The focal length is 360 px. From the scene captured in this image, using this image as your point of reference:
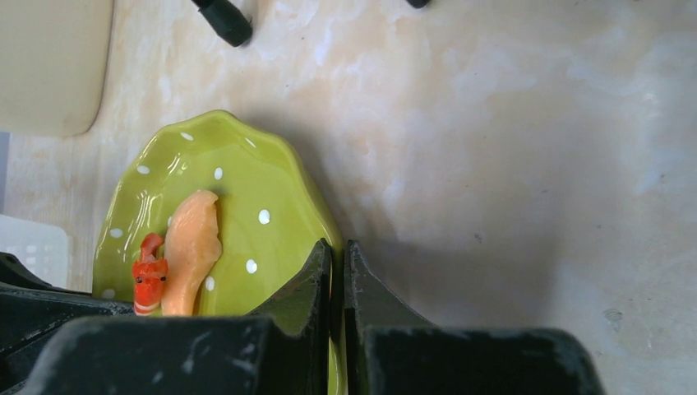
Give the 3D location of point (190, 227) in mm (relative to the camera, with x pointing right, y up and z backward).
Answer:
(-84, -15, -187)

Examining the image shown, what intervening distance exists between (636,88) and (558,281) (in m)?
0.061

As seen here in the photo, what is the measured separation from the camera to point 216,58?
8.99 inches

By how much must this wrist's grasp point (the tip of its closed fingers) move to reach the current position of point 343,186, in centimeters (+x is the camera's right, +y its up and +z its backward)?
(0.2, 2.7, -1.3)

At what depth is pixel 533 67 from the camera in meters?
0.118

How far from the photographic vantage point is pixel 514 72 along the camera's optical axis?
12.2 cm

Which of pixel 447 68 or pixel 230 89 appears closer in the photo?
pixel 447 68

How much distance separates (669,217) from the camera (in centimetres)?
9.6

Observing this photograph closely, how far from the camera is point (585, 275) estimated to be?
0.106 meters

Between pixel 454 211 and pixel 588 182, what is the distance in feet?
0.141

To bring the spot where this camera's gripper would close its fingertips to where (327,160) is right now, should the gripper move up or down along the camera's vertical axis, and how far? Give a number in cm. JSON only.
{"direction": "up", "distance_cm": 3.9}

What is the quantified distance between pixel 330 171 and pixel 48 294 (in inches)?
7.30

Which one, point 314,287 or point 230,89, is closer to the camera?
point 314,287

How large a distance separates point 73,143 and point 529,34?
439 mm

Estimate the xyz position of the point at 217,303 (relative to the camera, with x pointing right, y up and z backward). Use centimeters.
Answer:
(-7.0, -5.5, -18.8)

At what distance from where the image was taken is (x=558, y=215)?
0.112 m

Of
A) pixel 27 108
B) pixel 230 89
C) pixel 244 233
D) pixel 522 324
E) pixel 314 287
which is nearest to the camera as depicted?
pixel 314 287

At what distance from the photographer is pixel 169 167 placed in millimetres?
215

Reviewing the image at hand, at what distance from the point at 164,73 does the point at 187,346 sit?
288 millimetres

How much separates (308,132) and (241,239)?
0.215ft

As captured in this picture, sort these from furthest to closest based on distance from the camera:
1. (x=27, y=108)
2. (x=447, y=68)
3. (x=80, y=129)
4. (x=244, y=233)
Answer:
(x=80, y=129), (x=27, y=108), (x=244, y=233), (x=447, y=68)

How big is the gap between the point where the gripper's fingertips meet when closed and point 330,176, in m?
0.037

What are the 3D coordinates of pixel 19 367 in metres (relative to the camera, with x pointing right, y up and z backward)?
(-0.183, -0.093, -0.195)

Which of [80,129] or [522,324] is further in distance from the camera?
[80,129]

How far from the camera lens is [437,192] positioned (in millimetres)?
136

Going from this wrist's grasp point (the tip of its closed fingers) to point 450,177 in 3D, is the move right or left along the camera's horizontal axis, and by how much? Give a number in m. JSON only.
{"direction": "right", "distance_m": 0.042}

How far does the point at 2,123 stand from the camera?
0.295m
